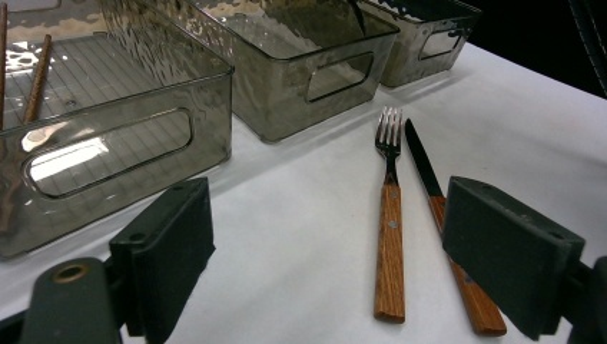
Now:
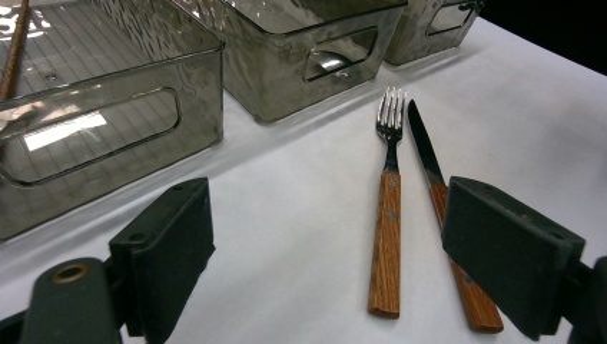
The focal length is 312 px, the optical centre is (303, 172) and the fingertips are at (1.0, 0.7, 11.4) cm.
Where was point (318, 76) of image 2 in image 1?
[319, 98]
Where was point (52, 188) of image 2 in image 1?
[72, 202]
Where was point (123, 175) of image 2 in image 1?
[138, 191]
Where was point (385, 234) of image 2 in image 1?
[387, 243]
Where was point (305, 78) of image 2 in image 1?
[307, 99]
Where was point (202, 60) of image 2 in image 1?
[213, 83]
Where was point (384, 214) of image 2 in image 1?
[386, 224]
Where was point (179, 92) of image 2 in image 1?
[192, 112]
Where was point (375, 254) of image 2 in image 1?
[379, 261]
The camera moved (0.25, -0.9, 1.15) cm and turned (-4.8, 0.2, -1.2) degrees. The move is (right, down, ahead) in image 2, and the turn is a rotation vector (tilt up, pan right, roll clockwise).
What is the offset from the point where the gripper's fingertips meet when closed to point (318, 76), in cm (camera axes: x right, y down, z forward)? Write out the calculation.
In image 1: (319, 98)
Lens distortion: small
With the camera's turn undone = (319, 98) rotated by (4.8, -0.2, 1.2) degrees = (320, 70)
Parallax in y = 70 - 76 = -6 px, too small to triangulate
Depth ≈ 25.2 cm
Right of the camera = (x - centre x) · depth / focal length = (318 - 303) · 25.2 / 312 = 1.2 cm
Down from the camera = (y - centre y) · depth / focal length = (76 - 172) · 25.2 / 312 = -7.8 cm
Offset = (right, down, depth) - fingertips = (1.2, -7.8, 25.2) - (1.0, 0.7, 11.4) = (0.2, -8.5, 13.8) cm
Between the fingers? no
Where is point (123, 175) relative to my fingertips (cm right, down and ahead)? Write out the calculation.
In image 1: (138, 191)
Lens distortion: small
With the camera's turn undone = (138, 191) rotated by (4.8, -0.2, 1.2) degrees = (137, 161)
Parallax in x = 137 - 123 = 14 px
Pixels from centre = 137 - 303 = -166 px
Depth = (focal length · move right - pixels from centre · move ahead) / parallax = (312 · 0.25 - (-166) · 1.15) / 14 = (78 - (-190.9)) / 14 = 268.9 / 14 = 19.2 cm
Right of the camera = (x - centre x) · depth / focal length = (123 - 303) · 19.2 / 312 = -11.1 cm
Down from the camera = (y - centre y) · depth / focal length = (175 - 172) · 19.2 / 312 = 0.2 cm
Offset = (right, down, depth) - fingertips = (-11.1, 0.2, 19.2) - (1.0, 0.7, 11.4) = (-12.1, -0.5, 7.8) cm
Between the fingers? no
